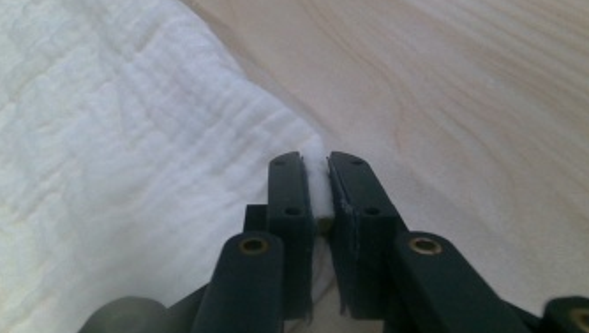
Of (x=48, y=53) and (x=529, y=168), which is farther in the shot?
(x=48, y=53)

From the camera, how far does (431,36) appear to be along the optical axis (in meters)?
0.137

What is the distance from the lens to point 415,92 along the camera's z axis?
12.7 cm

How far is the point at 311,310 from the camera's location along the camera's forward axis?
9.0 cm

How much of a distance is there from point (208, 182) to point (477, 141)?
7.8 centimetres

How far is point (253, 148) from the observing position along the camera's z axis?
0.100 meters

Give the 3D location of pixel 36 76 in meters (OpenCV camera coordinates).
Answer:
(-0.106, -0.037, 0.152)

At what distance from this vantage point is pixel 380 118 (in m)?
0.124

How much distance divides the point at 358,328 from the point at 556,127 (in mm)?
80

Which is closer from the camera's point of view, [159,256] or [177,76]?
[159,256]

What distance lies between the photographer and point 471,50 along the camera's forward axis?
0.131 meters

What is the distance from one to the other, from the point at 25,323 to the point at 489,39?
0.159 m

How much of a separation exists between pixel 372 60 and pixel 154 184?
86 millimetres

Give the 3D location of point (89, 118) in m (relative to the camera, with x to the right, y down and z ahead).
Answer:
(-0.068, -0.016, 0.125)

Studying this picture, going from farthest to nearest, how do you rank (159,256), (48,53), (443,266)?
1. (48,53)
2. (159,256)
3. (443,266)

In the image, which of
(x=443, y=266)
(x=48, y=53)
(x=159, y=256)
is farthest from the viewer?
(x=48, y=53)

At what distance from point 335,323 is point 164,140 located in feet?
0.226

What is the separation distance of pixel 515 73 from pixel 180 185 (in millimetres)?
109

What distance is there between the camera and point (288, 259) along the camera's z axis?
0.237ft

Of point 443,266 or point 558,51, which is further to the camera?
point 558,51

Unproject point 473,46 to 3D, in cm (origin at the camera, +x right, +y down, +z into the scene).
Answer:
(6.1, -4.1, 13.1)

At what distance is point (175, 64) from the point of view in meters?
0.124

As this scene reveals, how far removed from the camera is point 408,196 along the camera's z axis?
0.362ft
